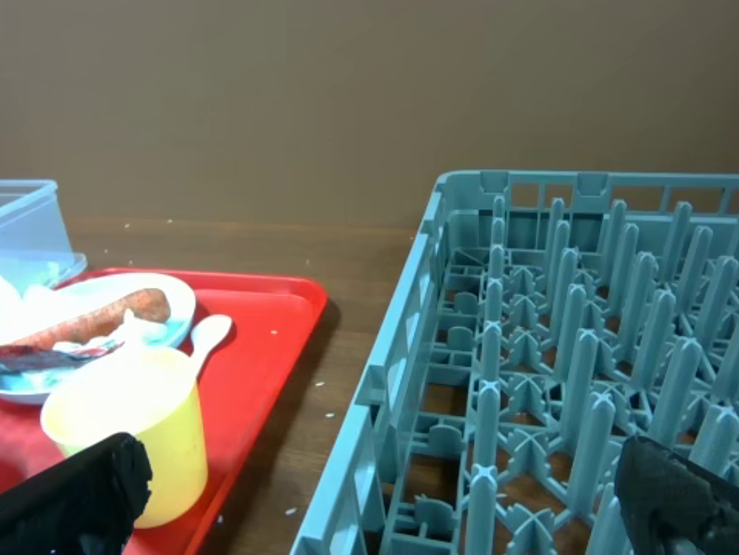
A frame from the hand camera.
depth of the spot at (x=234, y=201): 27 inches.
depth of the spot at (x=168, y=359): 12 inches.
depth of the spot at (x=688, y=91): 19 inches.
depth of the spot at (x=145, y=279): 20 inches.
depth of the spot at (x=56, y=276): 22 inches.
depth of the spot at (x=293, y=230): 26 inches.
